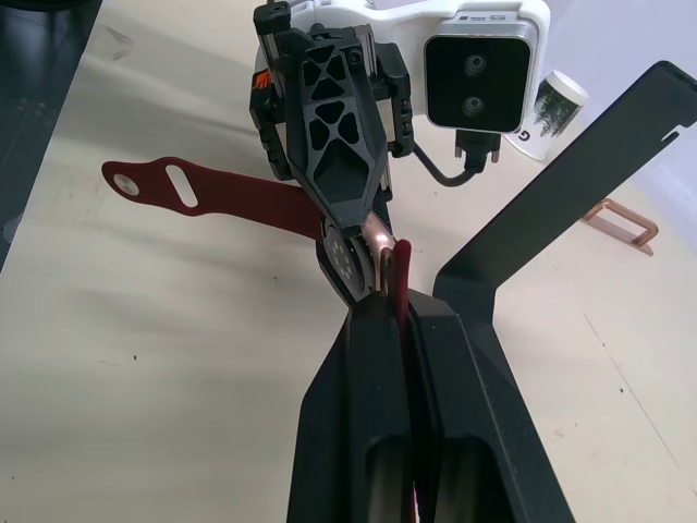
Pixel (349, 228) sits 11.0 cm from the camera.
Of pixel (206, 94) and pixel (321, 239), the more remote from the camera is pixel (206, 94).
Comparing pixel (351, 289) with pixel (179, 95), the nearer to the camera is pixel (351, 289).
